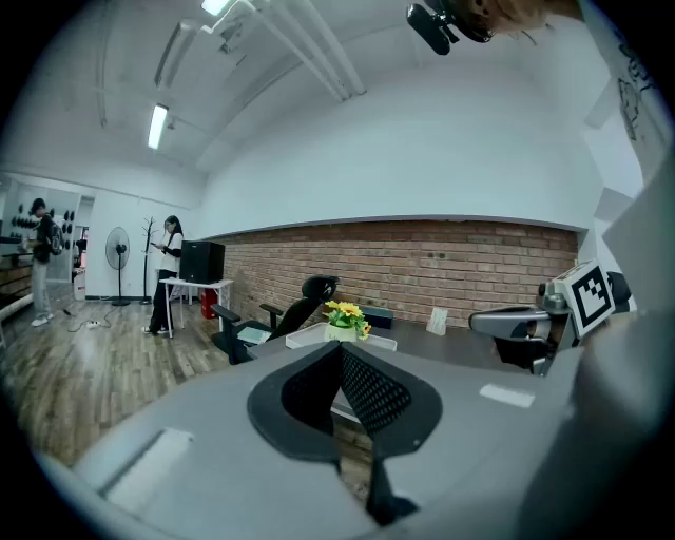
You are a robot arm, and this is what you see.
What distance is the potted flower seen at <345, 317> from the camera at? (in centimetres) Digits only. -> 57.6
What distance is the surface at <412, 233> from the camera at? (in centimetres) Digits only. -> 98.8
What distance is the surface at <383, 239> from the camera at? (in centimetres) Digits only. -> 107.8
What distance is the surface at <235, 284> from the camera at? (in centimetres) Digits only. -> 193.4
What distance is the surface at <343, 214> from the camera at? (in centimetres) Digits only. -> 108.1
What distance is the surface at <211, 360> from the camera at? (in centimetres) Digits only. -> 120.7
